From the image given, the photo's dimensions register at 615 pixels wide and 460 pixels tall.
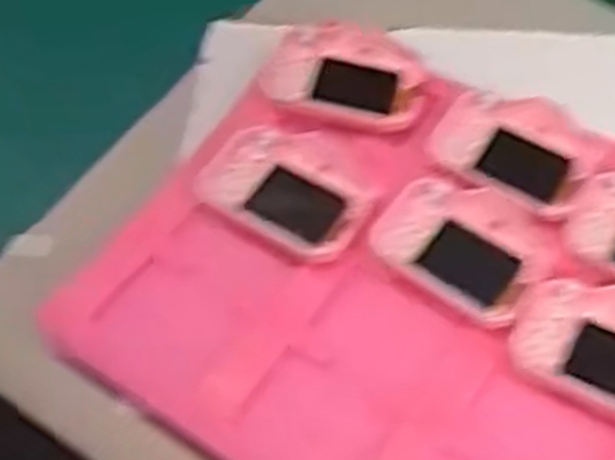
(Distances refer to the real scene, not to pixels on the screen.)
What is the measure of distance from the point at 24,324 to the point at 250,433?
133 mm

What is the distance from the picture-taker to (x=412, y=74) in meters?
0.571

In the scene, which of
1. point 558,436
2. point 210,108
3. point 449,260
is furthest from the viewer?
point 210,108

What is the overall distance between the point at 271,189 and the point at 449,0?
0.176m

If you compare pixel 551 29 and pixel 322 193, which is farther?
pixel 551 29

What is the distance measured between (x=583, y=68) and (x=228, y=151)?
0.712ft

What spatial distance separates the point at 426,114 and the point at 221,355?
0.160m

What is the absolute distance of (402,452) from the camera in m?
0.473

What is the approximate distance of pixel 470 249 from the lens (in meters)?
0.514

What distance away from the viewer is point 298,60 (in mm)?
579

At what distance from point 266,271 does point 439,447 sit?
12.0 cm

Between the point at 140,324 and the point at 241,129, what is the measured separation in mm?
110

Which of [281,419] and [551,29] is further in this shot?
[551,29]

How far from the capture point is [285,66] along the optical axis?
577mm

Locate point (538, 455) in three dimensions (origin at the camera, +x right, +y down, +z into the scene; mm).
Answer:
(101, 99, 460)

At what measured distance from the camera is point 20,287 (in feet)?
1.823

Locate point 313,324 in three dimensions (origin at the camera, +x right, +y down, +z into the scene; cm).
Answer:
(0.3, 4.4, 50.3)

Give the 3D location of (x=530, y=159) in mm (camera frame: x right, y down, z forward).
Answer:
(115, -36, 530)

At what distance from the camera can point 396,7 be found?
62.8 cm

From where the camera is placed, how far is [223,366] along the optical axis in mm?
503

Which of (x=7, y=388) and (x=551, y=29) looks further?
(x=551, y=29)

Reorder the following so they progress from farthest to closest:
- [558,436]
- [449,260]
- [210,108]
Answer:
[210,108] → [449,260] → [558,436]

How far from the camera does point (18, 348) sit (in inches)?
21.37
